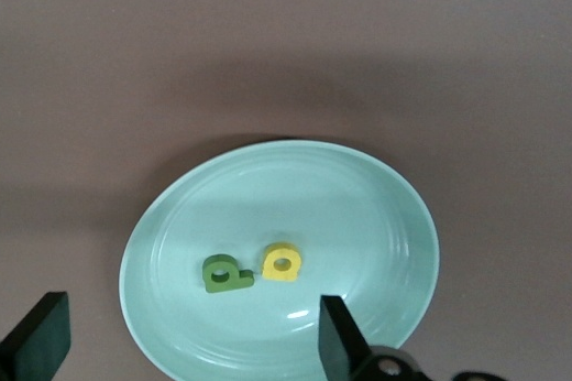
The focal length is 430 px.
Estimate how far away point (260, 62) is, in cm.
23.6
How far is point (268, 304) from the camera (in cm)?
29.5
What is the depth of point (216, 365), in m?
0.300
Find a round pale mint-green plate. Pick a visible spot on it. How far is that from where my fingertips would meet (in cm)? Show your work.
Where the fingertips would meet: pixel (197, 304), depth ≈ 16.4 cm
Round pale mint-green plate: pixel (365, 214), depth ≈ 27.1 cm
Forward = object depth − fingertip depth = 27.1 − 16.4 = 10.7 cm
Right of the fingertips ≈ 10.0 cm
Down from the fingertips ≈ -1.8 cm
Distance = √(forward² + right² + down²) = √(10.7² + 10.0² + (-1.8)²) = 14.8 cm
